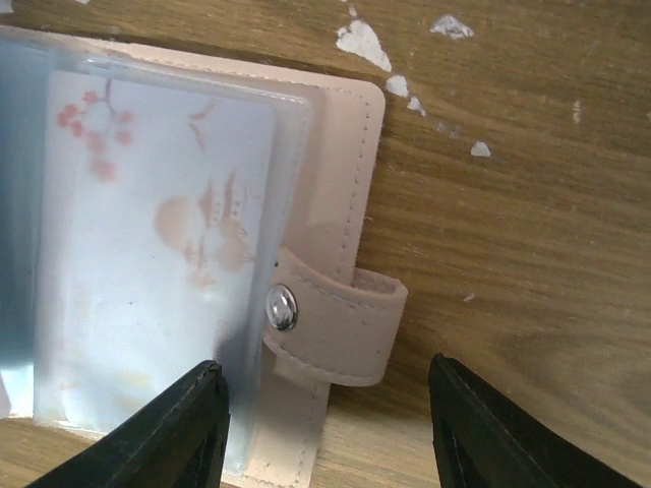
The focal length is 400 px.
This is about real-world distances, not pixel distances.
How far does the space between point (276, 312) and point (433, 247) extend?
0.130ft

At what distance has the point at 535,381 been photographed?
0.10 metres

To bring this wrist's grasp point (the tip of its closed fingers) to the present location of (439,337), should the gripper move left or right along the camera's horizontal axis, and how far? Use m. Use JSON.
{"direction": "right", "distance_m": 0.027}

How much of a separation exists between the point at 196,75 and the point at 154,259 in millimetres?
44

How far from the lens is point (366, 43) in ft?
0.29

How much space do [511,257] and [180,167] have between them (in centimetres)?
7.9

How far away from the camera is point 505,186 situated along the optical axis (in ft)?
0.29

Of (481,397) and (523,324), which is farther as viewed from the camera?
(523,324)

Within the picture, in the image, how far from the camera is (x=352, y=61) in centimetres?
8.8

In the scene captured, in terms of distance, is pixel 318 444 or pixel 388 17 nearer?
pixel 388 17

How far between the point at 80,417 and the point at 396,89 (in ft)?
0.38

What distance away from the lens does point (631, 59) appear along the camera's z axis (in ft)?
0.27

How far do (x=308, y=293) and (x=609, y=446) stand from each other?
0.09m

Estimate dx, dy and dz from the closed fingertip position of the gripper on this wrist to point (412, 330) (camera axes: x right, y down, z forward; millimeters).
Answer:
(21, -12, 2)

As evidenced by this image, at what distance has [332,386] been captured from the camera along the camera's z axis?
0.341 ft

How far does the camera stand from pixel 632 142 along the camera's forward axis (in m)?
0.08

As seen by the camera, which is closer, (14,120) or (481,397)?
(481,397)

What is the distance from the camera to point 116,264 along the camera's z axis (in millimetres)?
96

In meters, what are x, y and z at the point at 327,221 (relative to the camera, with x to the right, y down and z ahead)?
(0.000, -0.006, 0.091)

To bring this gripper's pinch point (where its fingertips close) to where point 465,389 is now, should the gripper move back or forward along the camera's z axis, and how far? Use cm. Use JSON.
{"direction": "back", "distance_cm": 1.9}

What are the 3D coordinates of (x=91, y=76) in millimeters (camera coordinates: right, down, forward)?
(-54, -39, 90)

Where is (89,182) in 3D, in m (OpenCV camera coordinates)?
(-0.056, -0.015, 0.093)

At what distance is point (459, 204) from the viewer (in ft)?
0.30

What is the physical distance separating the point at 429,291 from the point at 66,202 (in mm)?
90

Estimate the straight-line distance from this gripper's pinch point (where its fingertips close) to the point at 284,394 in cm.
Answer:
1.4
